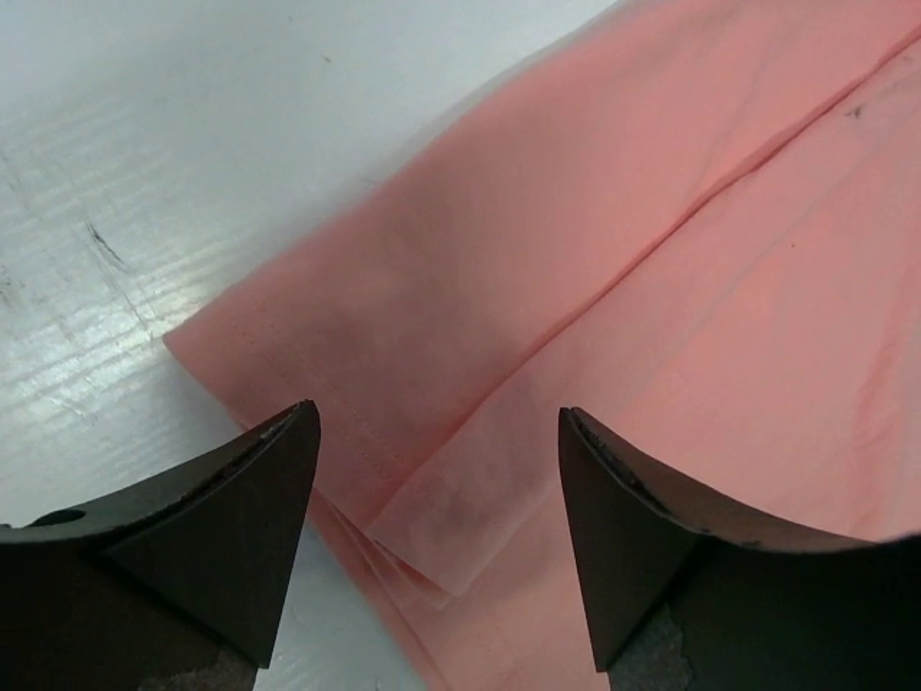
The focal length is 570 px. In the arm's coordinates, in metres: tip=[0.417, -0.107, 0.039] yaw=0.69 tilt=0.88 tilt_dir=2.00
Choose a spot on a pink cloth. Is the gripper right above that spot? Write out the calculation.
Pink cloth: at (664, 236)
Where the gripper would land: (411, 401)
Error right in the image ≈ 0.088 m
Error up in the image ≈ 0.056 m
Image right, in the arm's axes = (cos(yaw), sin(yaw)) = (cos(0.69), sin(0.69)) = (0.771, 0.637)
Image up, in the arm's axes = (-sin(yaw), cos(yaw)) = (-0.637, 0.771)
Move = error right × image right + error up × image up = 0.088 × (0.771, 0.637) + 0.056 × (-0.637, 0.771) = (0.032, 0.099) m
Target = tip + move = (0.417, -0.107) + (0.032, 0.099) = (0.449, -0.008) m
Length of the move = √(0.032² + 0.099²) = 0.104 m
Lined up (within 0.02 m)? 0.104 ≥ 0.02, so no
